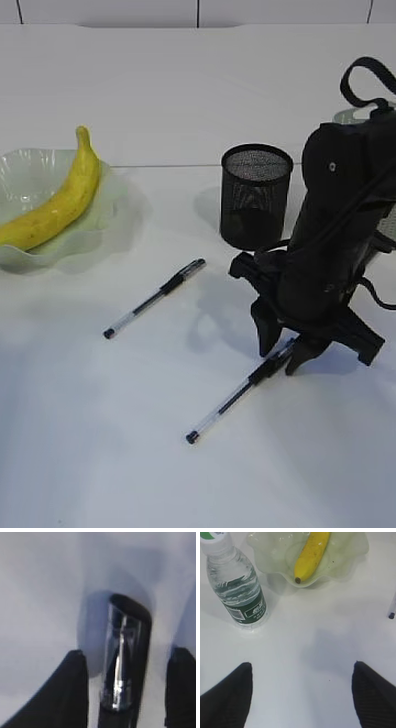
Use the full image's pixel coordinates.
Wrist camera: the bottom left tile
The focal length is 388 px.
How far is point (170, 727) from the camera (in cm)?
11.0
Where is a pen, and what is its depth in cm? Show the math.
Location: (120, 682)
Endpoints: (102, 688), (142, 692)
Size in pixels = √((142 - 102)² + (692 - 688)²) = 40 px
True size ≈ 1.3 cm
Distance from the camera = focal length · true size / size in pixels = 388 · 1.3 / 40 = 12.6 cm
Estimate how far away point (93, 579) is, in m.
0.113
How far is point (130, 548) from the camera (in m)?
0.107
